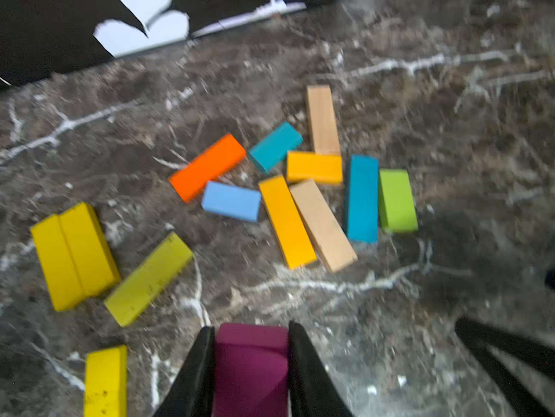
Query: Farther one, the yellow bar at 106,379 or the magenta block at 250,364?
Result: The yellow bar is further away.
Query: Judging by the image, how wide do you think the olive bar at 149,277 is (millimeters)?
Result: Something like 34 millimeters.
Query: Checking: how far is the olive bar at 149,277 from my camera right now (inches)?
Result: The camera is 9.1 inches from the olive bar at 149,277.
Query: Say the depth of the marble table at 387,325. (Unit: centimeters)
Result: Somewhere near 22.2 centimeters.
